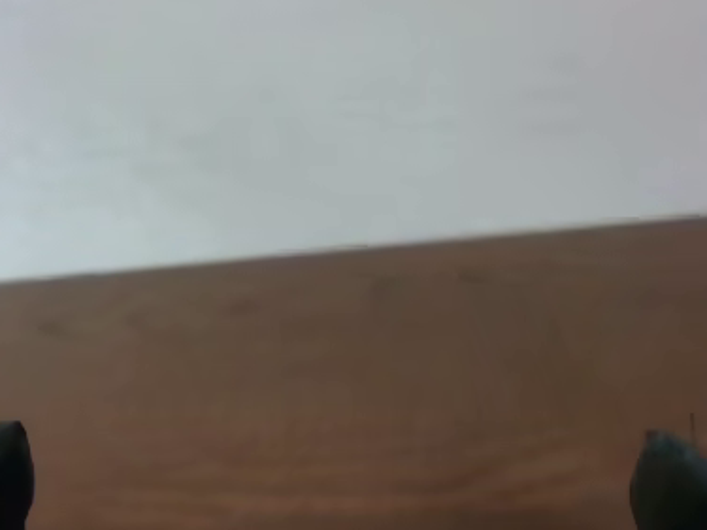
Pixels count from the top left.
camera proximity pixel [608, 474] vs pixel [181, 406]: pixel [608, 474]
distance camera to pixel [72, 185]: 63.8 centimeters
pixel [342, 425] observed depth: 44.1 centimeters
pixel [27, 376] camera range: 52.9 centimeters
camera-to-pixel [581, 478] distance: 38.2 centimeters
depth to pixel [394, 308]: 56.3 centimeters
straight-line distance pixel [27, 376] to pixel [394, 308]: 33.2 centimeters
straight-line distance pixel [72, 185] to pixel [608, 474]: 56.3 centimeters
